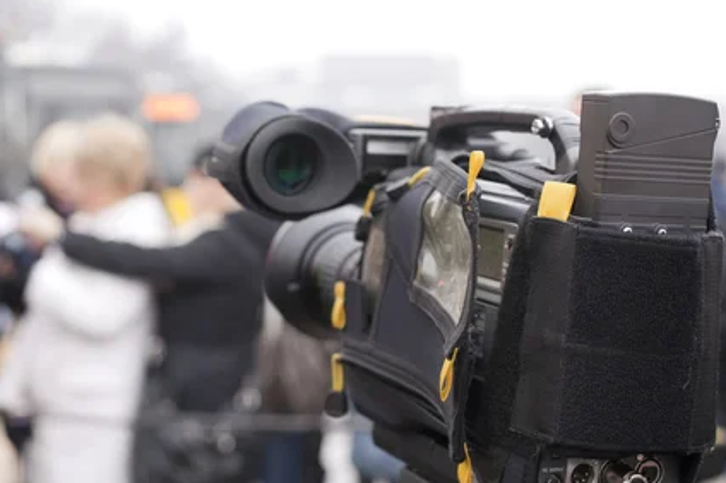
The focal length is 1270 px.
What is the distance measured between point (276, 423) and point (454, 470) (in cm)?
265

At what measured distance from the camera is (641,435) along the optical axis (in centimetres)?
131

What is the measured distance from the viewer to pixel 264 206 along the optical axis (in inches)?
72.0

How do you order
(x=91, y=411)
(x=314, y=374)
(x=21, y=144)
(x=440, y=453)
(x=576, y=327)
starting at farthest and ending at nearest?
(x=21, y=144) → (x=314, y=374) → (x=91, y=411) → (x=440, y=453) → (x=576, y=327)

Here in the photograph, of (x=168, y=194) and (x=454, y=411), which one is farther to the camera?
(x=168, y=194)

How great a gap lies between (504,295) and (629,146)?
203 mm

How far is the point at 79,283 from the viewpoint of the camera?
11.5ft

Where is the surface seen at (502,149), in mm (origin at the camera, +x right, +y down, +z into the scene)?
(178, -117, 1632)

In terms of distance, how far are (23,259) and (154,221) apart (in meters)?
0.73

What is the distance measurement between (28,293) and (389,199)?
7.12ft

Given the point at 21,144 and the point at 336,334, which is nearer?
the point at 336,334

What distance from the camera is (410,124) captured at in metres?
1.86

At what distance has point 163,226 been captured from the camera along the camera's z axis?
12.1 ft

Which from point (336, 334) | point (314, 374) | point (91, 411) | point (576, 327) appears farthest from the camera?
point (314, 374)

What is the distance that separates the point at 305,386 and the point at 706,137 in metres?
2.96

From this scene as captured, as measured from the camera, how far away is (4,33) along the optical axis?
984 centimetres

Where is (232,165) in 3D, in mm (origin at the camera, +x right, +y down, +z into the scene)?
(-187, -109, 1810)

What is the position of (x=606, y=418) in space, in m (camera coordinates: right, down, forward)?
(0.25, 0.18, 1.30)

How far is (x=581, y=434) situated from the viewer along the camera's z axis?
1290 millimetres

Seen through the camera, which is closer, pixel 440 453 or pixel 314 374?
pixel 440 453

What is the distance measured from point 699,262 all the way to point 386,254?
45cm

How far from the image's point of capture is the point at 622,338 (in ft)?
4.24

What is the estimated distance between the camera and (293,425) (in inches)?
162
